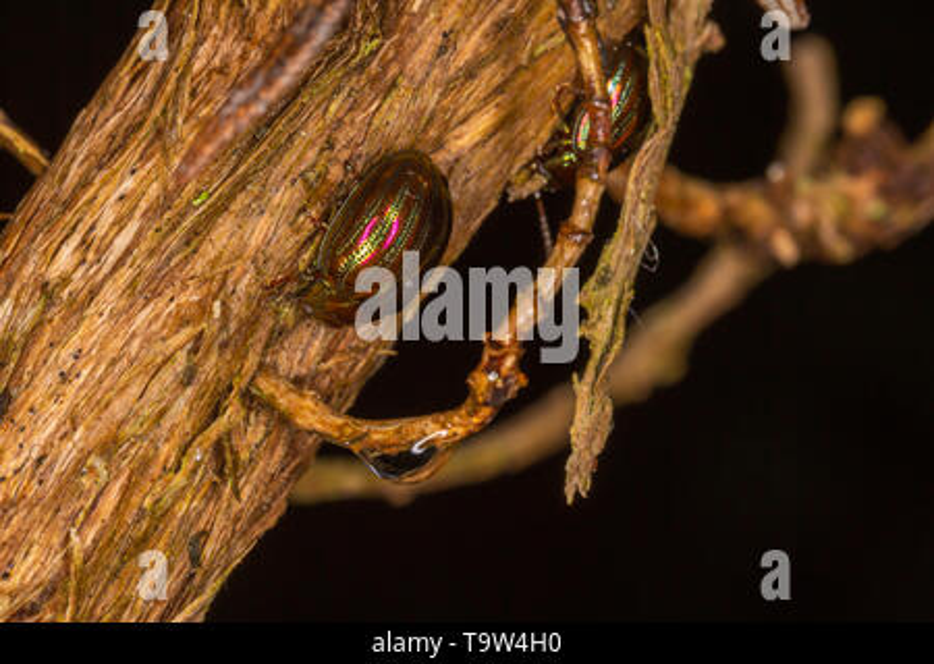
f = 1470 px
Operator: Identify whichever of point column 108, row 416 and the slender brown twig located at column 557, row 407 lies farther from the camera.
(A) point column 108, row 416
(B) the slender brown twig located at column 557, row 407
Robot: B
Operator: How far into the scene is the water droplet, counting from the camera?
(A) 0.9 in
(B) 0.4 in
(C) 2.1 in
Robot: C
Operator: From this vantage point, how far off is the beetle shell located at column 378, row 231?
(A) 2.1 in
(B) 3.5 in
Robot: A
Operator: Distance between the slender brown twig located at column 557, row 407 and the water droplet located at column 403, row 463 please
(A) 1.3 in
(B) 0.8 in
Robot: B
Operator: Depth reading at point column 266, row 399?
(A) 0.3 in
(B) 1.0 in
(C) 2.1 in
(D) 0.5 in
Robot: C
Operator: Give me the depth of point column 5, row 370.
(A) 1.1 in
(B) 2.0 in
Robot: B
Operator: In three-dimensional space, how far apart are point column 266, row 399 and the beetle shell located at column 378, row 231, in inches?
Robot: 0.3 in
